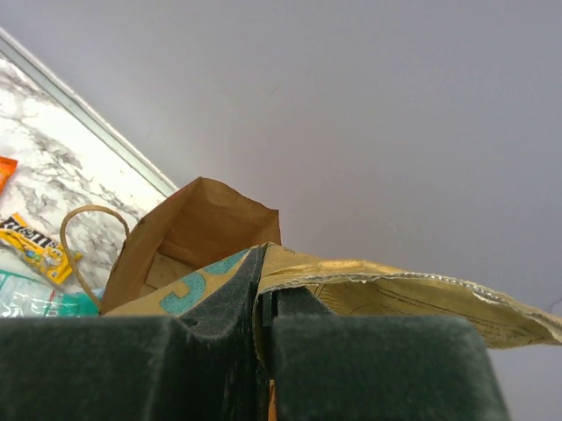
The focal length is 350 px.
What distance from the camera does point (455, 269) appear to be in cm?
54.2

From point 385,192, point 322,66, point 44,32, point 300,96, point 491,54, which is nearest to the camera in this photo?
point 491,54

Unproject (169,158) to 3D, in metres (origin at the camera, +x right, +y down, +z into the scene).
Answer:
(-0.223, -0.106, 0.678)

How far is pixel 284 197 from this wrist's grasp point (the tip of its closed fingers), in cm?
46.0

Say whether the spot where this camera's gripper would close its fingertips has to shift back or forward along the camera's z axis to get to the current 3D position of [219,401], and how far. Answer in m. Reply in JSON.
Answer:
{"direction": "back", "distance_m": 0.099}

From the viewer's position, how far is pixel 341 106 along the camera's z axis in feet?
1.525

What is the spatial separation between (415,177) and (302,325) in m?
0.487

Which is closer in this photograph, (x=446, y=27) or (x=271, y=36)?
(x=446, y=27)

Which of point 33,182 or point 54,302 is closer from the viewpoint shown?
point 54,302

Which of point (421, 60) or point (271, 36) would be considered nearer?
point (421, 60)

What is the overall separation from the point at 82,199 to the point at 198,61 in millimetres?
310

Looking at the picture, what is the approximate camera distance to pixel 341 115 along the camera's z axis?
473mm

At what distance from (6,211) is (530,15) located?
714 mm

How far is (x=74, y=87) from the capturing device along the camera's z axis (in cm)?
67.3

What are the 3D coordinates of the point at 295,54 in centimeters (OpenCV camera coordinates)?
(1.7, -20.5, 44.9)

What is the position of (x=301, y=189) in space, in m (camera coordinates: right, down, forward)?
(0.032, -0.037, 0.582)

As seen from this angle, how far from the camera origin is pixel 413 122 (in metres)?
0.436

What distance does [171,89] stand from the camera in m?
0.572

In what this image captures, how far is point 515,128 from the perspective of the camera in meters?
0.392

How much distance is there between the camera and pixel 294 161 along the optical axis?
1.814 ft

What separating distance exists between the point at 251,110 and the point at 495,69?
320 millimetres

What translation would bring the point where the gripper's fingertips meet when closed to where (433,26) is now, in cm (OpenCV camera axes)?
(16.8, -21.7, 21.7)

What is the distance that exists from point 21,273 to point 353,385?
0.612 m

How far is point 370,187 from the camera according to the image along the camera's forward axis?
0.521m

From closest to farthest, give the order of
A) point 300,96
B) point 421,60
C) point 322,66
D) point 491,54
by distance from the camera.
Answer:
point 491,54
point 421,60
point 322,66
point 300,96

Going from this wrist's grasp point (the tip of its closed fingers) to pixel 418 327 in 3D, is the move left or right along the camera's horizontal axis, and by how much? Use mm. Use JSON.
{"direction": "right", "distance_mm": 20}

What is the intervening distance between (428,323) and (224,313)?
5.4cm
